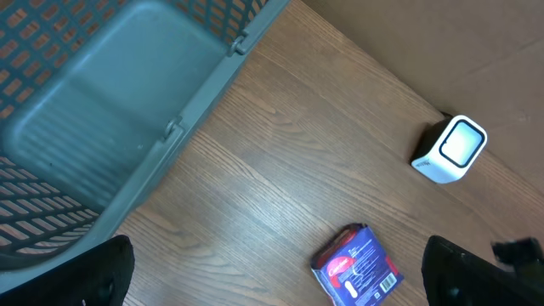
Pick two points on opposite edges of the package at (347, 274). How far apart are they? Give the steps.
Real size ≈ 12.7 cm
Edges: (325, 290), (384, 250)
Apparent size = sqrt((384 - 325)^2 + (290 - 250)^2) = 71 px
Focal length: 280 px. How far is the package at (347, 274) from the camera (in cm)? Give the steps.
Depth = focal length * real size / apparent size = 280 * 12.7 / 71 = 50.1 cm
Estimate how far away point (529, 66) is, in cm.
47.4
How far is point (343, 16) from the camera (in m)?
0.61
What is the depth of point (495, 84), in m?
0.53
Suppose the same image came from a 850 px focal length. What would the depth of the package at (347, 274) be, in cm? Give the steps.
Depth = focal length * real size / apparent size = 850 * 12.7 / 71 = 152.0 cm
